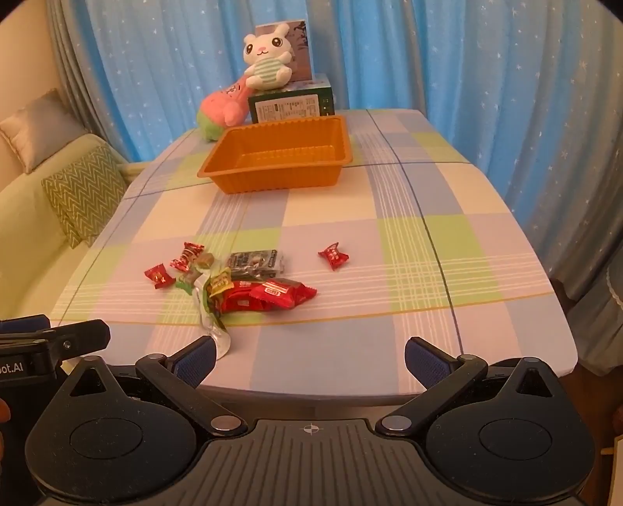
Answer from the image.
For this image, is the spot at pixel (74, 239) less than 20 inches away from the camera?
No.
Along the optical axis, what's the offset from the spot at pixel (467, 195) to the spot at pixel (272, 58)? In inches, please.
By about 4.4 inches.
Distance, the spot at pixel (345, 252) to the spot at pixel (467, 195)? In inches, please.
Roughly 10.4 inches.
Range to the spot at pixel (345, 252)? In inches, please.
Roughly 15.5 inches from the viewpoint.
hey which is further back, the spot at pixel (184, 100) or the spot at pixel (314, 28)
That would be the spot at pixel (184, 100).
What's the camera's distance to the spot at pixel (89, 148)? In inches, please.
Its depth is about 42.1 inches.
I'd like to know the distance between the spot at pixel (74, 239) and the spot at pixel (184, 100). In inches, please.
Somewhere around 32.9 inches.
